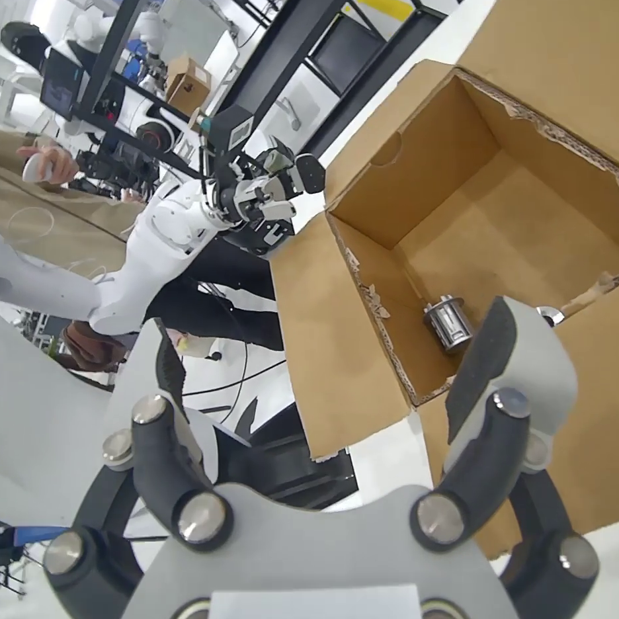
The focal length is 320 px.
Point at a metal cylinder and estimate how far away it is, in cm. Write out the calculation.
Location: (447, 319)
Endpoints: (435, 333), (464, 314)
Size in the image = √((464 - 435)² + (333 - 314)²) = 35 px
Actual size ≈ 4.2 cm
Distance from the camera = focal length × actual size / size in the image = 320 × 4.2 / 35 = 38.4 cm
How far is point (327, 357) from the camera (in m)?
0.360
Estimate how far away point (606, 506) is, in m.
0.145
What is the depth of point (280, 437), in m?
0.913
